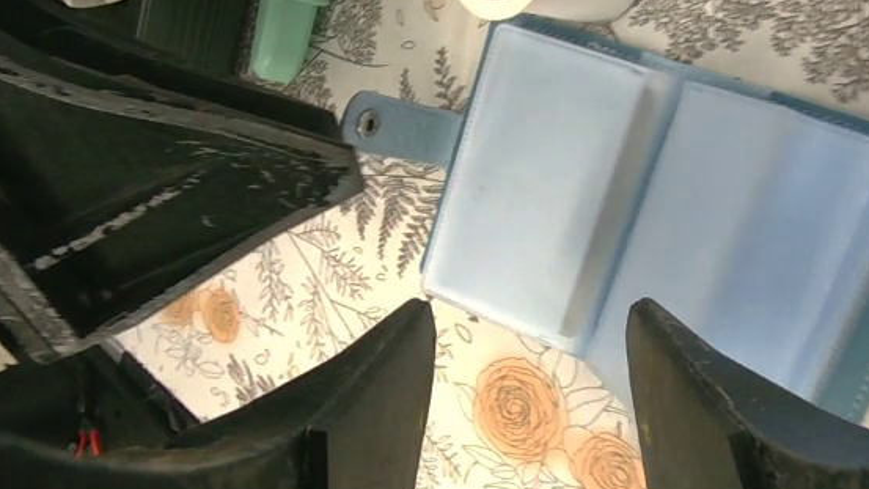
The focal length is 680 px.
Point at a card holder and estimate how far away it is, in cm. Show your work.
Pixel: (652, 180)
Endpoints: (592, 366), (686, 66)
Size in pixels = sqrt((686 - 592)**2 + (366 - 66)**2) = 314 px
Real size ~ 10.1 cm
Depth = focal length * real size / size in pixels = 680 * 10.1 / 314 = 21.9 cm
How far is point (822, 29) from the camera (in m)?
0.19
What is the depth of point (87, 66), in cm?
15.1
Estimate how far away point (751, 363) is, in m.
0.20
